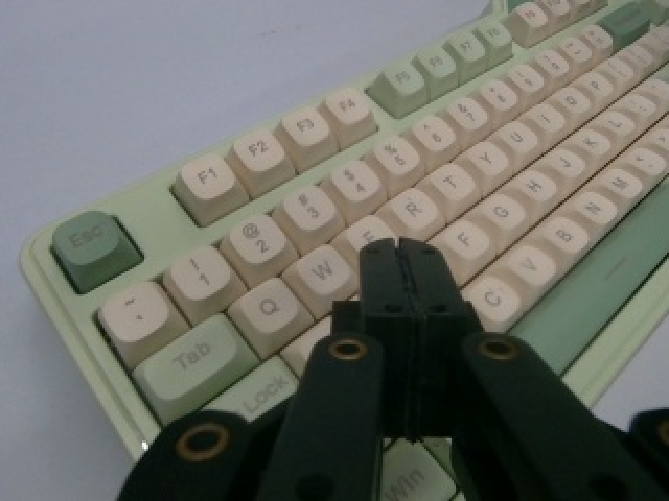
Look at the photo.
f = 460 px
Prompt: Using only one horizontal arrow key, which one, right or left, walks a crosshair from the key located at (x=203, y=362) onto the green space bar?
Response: Right

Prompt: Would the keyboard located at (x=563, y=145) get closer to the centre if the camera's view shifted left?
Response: No

